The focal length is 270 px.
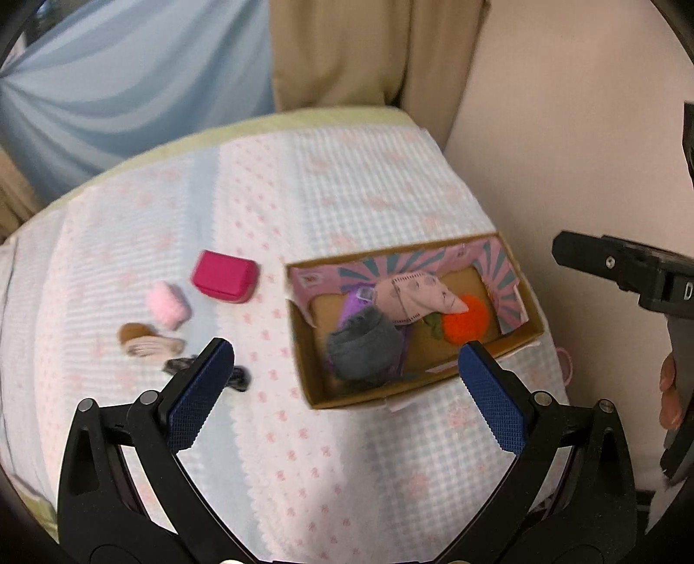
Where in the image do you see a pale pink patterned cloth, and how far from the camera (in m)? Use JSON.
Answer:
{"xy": [412, 295], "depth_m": 0.364}

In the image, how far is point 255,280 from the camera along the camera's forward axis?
1.377ft

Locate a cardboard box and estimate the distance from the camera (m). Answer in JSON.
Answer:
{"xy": [416, 390], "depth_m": 0.263}

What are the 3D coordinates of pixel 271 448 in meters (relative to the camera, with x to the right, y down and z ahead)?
(-0.109, 0.262, 0.307)

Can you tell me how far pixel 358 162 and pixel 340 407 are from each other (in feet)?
1.662

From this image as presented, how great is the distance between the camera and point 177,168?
55.0 centimetres

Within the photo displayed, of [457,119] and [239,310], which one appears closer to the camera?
[239,310]

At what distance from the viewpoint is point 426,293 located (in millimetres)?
360

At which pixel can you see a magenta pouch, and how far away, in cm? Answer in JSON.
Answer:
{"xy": [226, 277], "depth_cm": 39.0}

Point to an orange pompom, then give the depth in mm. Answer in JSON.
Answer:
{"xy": [466, 323], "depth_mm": 345}

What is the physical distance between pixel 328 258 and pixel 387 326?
0.116 meters

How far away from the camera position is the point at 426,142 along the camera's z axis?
62.7cm

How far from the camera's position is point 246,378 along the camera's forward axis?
1.149 ft

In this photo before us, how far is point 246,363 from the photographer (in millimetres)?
368

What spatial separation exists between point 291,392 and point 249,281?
18.5cm

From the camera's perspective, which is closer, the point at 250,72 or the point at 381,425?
the point at 381,425

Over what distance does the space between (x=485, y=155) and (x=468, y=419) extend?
68.5 cm

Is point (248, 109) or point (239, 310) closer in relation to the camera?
point (239, 310)

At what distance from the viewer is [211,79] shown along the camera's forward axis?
2.095 feet

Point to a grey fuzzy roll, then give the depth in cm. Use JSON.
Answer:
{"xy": [364, 352], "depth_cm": 31.4}

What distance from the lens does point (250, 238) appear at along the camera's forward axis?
46.9cm

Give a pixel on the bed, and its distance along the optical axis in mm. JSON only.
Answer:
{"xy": [303, 182], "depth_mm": 537}

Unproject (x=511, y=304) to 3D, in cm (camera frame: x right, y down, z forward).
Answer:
(25.4, 5.5, 34.7)
